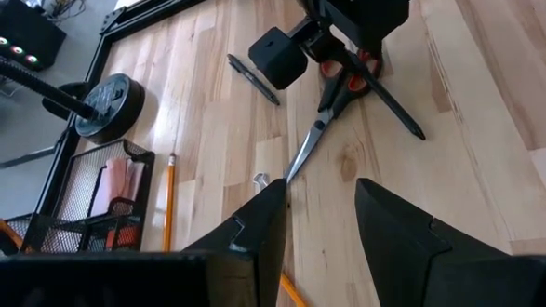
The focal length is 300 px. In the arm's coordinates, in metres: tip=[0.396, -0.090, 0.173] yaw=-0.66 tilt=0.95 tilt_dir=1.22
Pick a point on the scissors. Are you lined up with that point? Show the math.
Scissors: pixel (346, 86)
Where the gripper would land if lowered vertically: (398, 267)
Gap right in the image: about -0.024 m
Gap up in the image: about 0.194 m
Image right, in the arm's axes = (cos(yaw), sin(yaw)) = (cos(-0.66), sin(-0.66)) = (0.790, -0.613)
Image up, in the arm's axes = (-sin(yaw), cos(yaw)) = (0.613, 0.790)
Move = gap right * image right + gap up * image up = -0.024 * (0.790, -0.613) + 0.194 * (0.613, 0.790) = (0.100, 0.168) m
Target = tip + move = (0.396, -0.090) + (0.100, 0.168) = (0.496, 0.078) m
Distance to move = sqrt(0.100^2 + 0.168^2) = 0.196 m
Lined up (within 0.02 m)? 0.196 >= 0.02, so no
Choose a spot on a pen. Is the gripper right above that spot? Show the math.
Pen: pixel (236, 64)
Where the gripper would land if lowered vertically: (398, 267)
Gap right in the image: about -0.182 m
Gap up in the image: about 0.288 m
Image right, in the arm's axes = (cos(yaw), sin(yaw)) = (cos(-0.66), sin(-0.66)) = (0.790, -0.613)
Image up, in the arm's axes = (-sin(yaw), cos(yaw)) = (0.613, 0.790)
Move = gap right * image right + gap up * image up = -0.182 * (0.790, -0.613) + 0.288 * (0.613, 0.790) = (0.033, 0.339) m
Target = tip + move = (0.396, -0.090) + (0.033, 0.339) = (0.429, 0.249) m
Distance to move = sqrt(0.033^2 + 0.339^2) = 0.341 m
Lined up (within 0.02 m)? 0.341 >= 0.02, so no
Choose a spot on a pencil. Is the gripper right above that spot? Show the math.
Pencil: pixel (172, 156)
Where the gripper would land if lowered vertically: (398, 267)
Gap right in the image: about -0.277 m
Gap up in the image: about 0.157 m
Image right, in the arm's axes = (cos(yaw), sin(yaw)) = (cos(-0.66), sin(-0.66)) = (0.790, -0.613)
Image up, in the arm's axes = (-sin(yaw), cos(yaw)) = (0.613, 0.790)
Move = gap right * image right + gap up * image up = -0.277 * (0.790, -0.613) + 0.157 * (0.613, 0.790) = (-0.123, 0.294) m
Target = tip + move = (0.396, -0.090) + (-0.123, 0.294) = (0.273, 0.204) m
Distance to move = sqrt((-0.123)^2 + 0.294^2) = 0.319 m
Lined up (within 0.02 m)? 0.319 >= 0.02, so no
